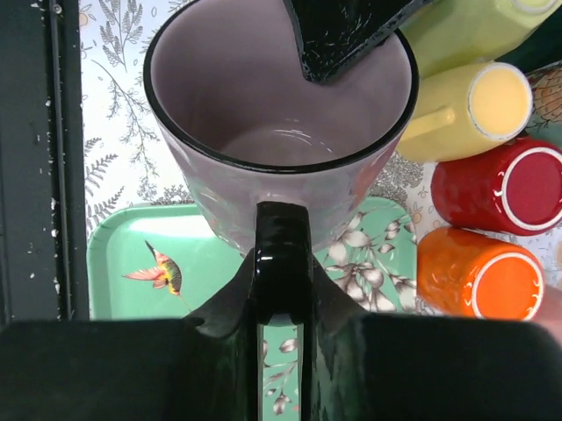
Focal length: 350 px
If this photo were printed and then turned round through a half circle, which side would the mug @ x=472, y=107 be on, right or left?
left

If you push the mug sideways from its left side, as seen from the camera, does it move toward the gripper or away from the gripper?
away from the gripper

